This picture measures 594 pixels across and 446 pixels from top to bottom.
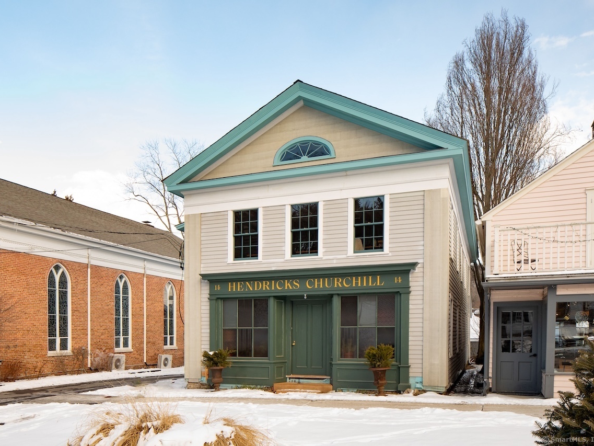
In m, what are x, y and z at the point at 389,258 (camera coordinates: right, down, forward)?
(2.42, 0.93, 13.54)

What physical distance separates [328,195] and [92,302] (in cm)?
1270

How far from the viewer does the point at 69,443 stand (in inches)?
261

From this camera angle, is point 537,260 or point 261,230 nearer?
point 537,260

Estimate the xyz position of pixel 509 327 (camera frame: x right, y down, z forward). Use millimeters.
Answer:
(5459, 2675, 13373)

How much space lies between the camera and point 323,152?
14.8 meters

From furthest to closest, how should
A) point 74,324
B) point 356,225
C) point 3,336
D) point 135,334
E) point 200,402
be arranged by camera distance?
point 135,334 > point 74,324 > point 3,336 > point 356,225 > point 200,402

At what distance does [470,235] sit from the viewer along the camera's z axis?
72.2ft

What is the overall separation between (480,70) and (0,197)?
69.6 feet

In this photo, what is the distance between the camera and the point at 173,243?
103 ft

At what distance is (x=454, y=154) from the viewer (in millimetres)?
12955

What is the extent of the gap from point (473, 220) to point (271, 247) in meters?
8.71

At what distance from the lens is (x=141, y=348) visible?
25060 mm

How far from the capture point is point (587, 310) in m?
12.0

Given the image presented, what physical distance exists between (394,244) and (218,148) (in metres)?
6.05

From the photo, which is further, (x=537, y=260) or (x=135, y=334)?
(x=135, y=334)

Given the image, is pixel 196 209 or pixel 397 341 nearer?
pixel 397 341

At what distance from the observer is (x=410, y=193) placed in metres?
13.5

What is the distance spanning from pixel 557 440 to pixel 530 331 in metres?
8.73

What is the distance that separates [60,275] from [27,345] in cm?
307

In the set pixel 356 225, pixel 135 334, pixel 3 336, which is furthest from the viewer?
pixel 135 334

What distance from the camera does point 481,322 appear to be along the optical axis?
22.5 metres

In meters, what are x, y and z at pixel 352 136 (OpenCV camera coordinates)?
(1.55, -2.40, 14.39)
